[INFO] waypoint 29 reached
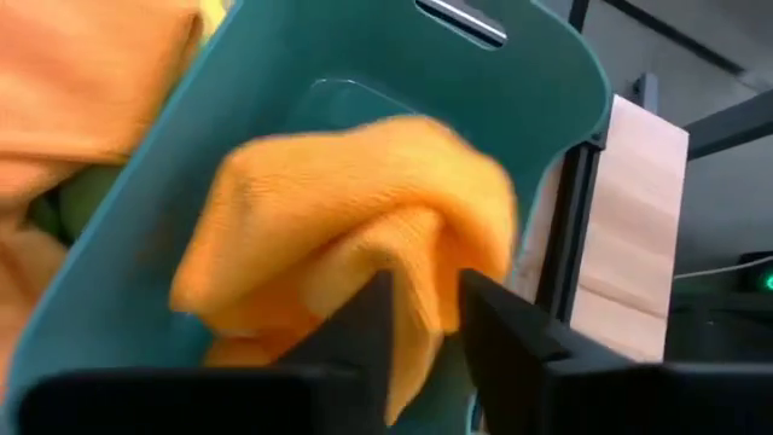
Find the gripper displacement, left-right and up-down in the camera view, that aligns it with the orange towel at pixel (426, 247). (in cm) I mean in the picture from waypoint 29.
Left 0.0 cm, up 0.4 cm
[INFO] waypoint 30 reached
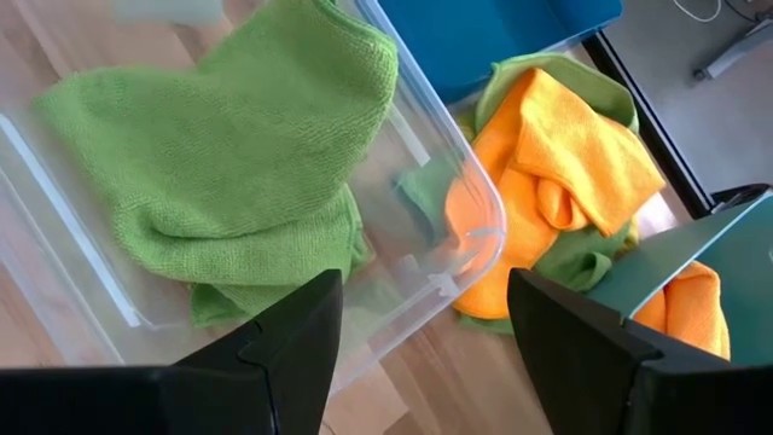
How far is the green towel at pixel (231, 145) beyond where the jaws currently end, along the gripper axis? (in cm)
Approximately 11.6 cm
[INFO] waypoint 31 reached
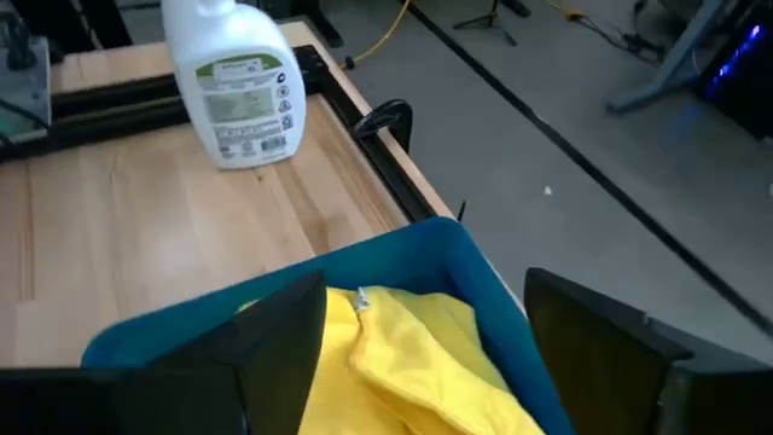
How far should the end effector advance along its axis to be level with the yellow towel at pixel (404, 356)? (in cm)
Approximately 8.2 cm
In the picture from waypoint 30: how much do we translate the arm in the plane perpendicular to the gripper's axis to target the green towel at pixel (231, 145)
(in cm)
Left 9.8 cm, up 1.8 cm
